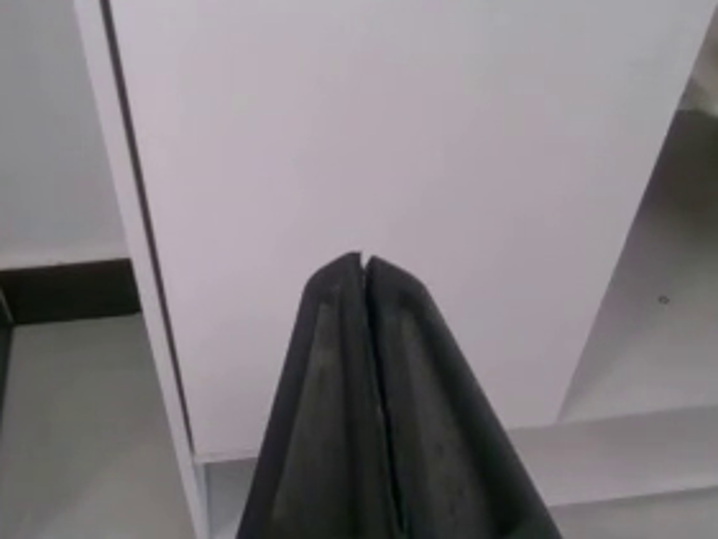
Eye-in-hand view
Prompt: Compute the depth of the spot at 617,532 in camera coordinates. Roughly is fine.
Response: 50 centimeters

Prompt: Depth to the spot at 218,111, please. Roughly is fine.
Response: 27 centimeters

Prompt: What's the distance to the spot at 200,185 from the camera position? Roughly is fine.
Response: 29 centimeters

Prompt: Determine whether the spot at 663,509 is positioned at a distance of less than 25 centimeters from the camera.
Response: nope

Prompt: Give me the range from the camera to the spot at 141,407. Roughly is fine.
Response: 55 centimeters

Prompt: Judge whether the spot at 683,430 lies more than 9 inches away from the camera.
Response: yep

